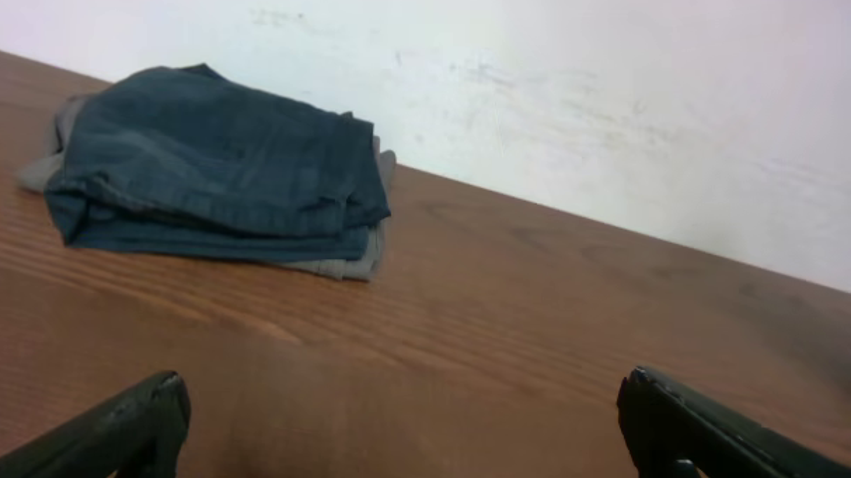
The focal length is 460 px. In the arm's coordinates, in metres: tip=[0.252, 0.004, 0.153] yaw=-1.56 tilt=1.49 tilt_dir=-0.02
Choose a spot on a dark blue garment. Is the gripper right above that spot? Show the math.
Dark blue garment: at (213, 170)
Going straight down, the gripper lands: below the image
Gap right in the image ~ -0.130 m
Gap up in the image ~ 0.289 m
Image right, in the arm's axes = (cos(yaw), sin(yaw)) = (cos(-1.56), sin(-1.56)) = (0.011, -1.000)
Image up, in the arm's axes = (-sin(yaw), cos(yaw)) = (1.000, 0.011)
Move = gap right * image right + gap up * image up = -0.130 * (0.011, -1.000) + 0.289 * (1.000, 0.011) = (0.288, 0.133) m
New position = tip + move = (0.252, 0.004) + (0.288, 0.133) = (0.540, 0.137) m
Length of the move = sqrt(0.288**2 + 0.133**2) = 0.317 m
Lined up (within 0.02 m)? 0.317 >= 0.02, so no
